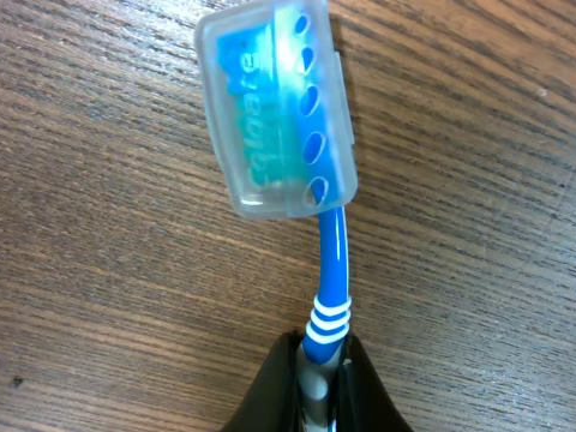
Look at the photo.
Prompt: Assess if the spot at (447, 267) is at a larger distance from the camera than the spot at (381, 401). (Y/N)
Response: Y

Prompt: How far does the camera sit from the spot at (204, 268)? Reply in plain English.
Response: It's about 9.3 cm away.

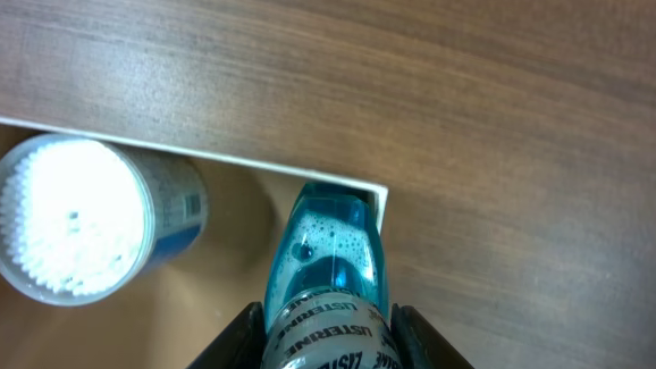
Prompt: How far does the camera sit from the spot at (367, 49)? Reply in plain English.
Response: It's about 24.4 cm away.

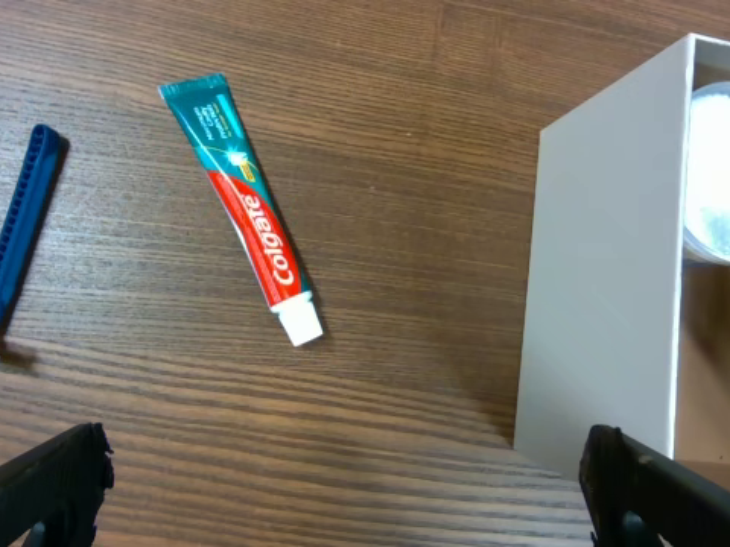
Prompt: How far does the camera sit from the spot at (578, 301)? Reply in plain English.
Response: It's about 24.0 cm away.

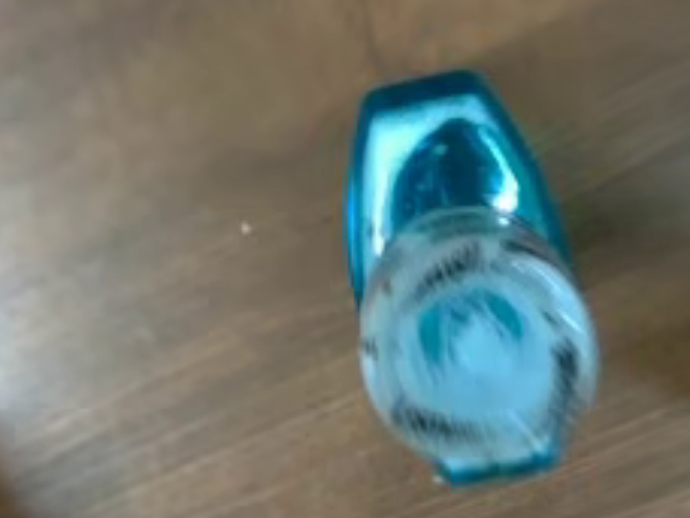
Prompt: How far does the camera sit from the spot at (240, 143)? Reply in plain English.
Response: It's about 30.4 cm away.

